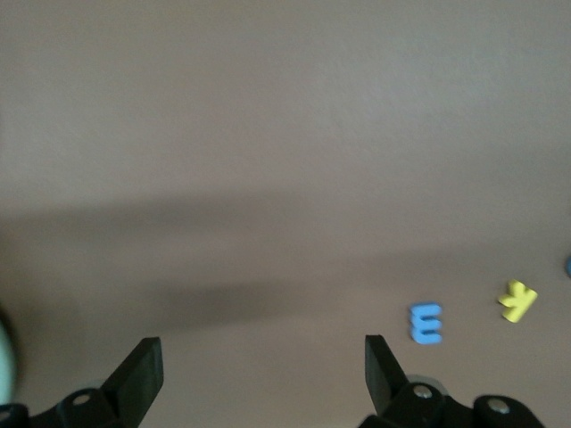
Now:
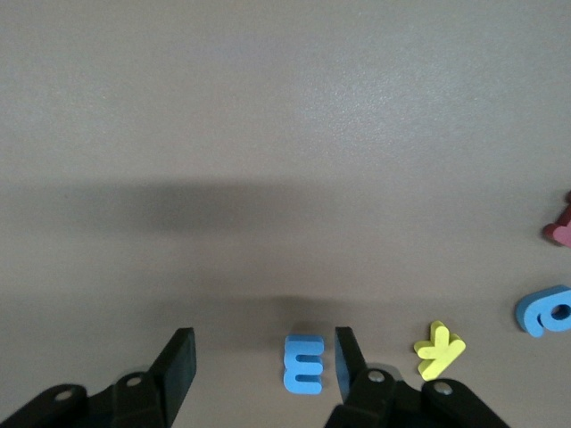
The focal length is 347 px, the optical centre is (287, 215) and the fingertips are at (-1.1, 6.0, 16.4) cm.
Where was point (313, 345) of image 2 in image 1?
[431, 307]
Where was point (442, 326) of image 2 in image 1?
[518, 282]
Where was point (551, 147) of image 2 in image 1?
out of view
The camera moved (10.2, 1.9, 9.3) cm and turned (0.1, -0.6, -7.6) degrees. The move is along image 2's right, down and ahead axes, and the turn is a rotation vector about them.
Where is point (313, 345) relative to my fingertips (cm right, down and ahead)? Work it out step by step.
Match in image 1: (431, 307)
Lens distortion: small
With the camera's turn undone = (431, 307) rotated by (-0.1, 0.6, 7.6) degrees = (422, 327)
Parallax in x = 422 − 313 = 109 px
Pixels from centre = 422 − 287 = 135 px
Depth = (focal length × move right − pixels from centre × move ahead) ÷ parallax = (347 × 10.2 − 135 × 9.3) ÷ 109 = (3539.4 − 1255.5) ÷ 109 = 2283.9 ÷ 109 = 21.0 cm
Right of the camera = (x − centre x) × depth ÷ focal length = (313 − 287) × 21.0 ÷ 347 = 1.6 cm
Down from the camera = (y − centre y) × depth ÷ focal length = (345 − 215) × 21.0 ÷ 347 = 7.9 cm
From the fingertips = (right, down, depth) − fingertips = (1.6, 7.9, 21.0) − (-1.1, 6.0, 16.4) = (2.7, 1.9, 4.6) cm
Between the fingers? no
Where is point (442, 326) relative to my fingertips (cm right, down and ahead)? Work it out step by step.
Match in image 1: (518, 282)
Lens distortion: small
With the camera's turn undone = (518, 282) rotated by (-0.1, 0.6, 7.6) degrees = (512, 314)
Parallax in x = 512 − 442 = 70 px
Pixels from centre = 512 − 287 = 225 px
Depth = (focal length × move right − pixels from centre × move ahead) ÷ parallax = (347 × 10.2 − 225 × 9.3) ÷ 70 = (3539.4 − 2092.5) ÷ 70 = 1446.9 ÷ 70 = 20.7 cm
Right of the camera ≈ 9.4 cm
Down from the camera ≈ 6.7 cm
From the fingertips = (right, down, depth) − fingertips = (9.4, 6.7, 20.7) − (-1.1, 6.0, 16.4) = (10.5, 0.7, 4.3) cm
Between the fingers? no
